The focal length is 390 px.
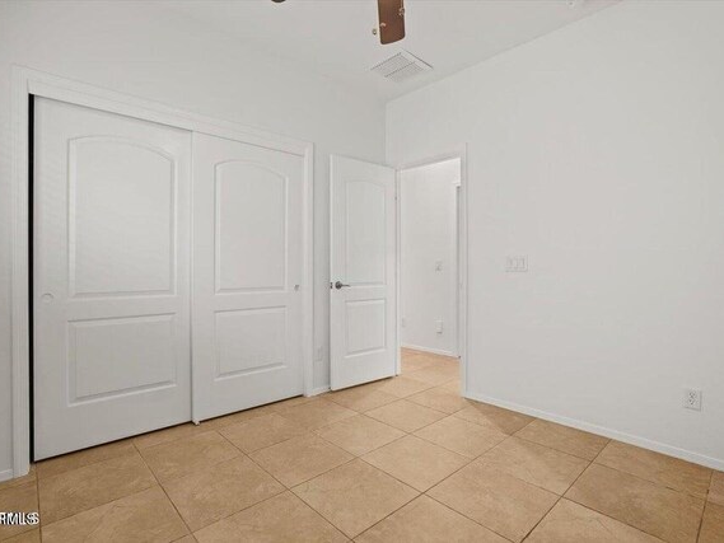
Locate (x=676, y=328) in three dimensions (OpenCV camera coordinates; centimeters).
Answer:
(183, 33, 233)

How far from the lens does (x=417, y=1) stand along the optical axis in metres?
2.46

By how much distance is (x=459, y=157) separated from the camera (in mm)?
3407

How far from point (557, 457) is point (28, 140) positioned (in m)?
3.43

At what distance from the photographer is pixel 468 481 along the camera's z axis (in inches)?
79.2

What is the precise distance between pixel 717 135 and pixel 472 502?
235 cm

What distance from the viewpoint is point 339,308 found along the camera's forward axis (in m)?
3.45

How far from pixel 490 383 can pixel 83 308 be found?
9.52ft

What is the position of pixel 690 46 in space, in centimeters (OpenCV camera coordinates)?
(186, -128, 227)

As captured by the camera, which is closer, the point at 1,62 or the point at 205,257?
the point at 1,62

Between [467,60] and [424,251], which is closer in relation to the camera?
[467,60]

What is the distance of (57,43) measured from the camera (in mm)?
2135

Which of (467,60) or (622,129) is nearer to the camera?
(622,129)

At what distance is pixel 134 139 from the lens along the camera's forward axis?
2.43 m

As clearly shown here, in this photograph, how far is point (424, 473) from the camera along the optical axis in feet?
6.83

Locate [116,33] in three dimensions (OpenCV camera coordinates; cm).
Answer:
(-149, -144, 233)

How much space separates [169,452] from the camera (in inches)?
89.3

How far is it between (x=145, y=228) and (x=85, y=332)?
2.34 feet

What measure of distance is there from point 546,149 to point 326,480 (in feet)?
8.57

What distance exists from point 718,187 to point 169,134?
3.28 m

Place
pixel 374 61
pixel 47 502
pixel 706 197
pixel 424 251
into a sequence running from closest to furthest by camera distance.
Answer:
pixel 47 502 < pixel 706 197 < pixel 374 61 < pixel 424 251

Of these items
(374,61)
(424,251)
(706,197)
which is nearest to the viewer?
(706,197)

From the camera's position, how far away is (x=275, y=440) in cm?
244
